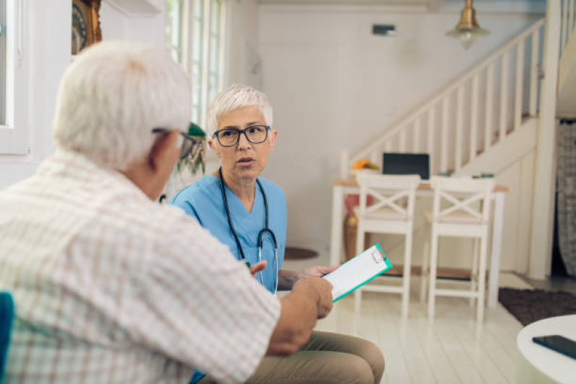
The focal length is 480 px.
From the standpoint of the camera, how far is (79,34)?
229cm

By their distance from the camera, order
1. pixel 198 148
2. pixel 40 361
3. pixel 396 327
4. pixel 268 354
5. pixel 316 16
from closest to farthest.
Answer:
pixel 40 361
pixel 268 354
pixel 198 148
pixel 396 327
pixel 316 16

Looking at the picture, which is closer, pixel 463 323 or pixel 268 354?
pixel 268 354

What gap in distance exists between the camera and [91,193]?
704 millimetres

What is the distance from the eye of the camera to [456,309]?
3639 mm

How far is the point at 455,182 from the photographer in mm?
3303

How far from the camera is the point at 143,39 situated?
9.29 feet

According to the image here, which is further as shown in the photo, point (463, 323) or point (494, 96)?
point (494, 96)

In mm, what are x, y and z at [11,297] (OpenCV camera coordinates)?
(-363, 138, 631)

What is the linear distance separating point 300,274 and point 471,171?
3946 mm

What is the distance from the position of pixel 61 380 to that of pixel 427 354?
2428 millimetres

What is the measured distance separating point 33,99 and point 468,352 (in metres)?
2.54

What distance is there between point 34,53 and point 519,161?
4531mm

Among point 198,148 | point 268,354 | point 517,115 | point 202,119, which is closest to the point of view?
point 268,354

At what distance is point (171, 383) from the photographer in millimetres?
746

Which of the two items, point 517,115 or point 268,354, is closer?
point 268,354

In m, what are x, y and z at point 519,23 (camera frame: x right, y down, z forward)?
(2.68, -1.95, 5.56)

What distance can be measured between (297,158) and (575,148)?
3.03 metres

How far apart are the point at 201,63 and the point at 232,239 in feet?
9.29

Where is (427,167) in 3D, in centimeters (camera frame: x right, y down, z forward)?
(123, -22, 422)

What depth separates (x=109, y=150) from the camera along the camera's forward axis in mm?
723

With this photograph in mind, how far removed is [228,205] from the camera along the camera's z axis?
4.71 feet

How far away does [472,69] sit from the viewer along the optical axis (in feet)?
17.3
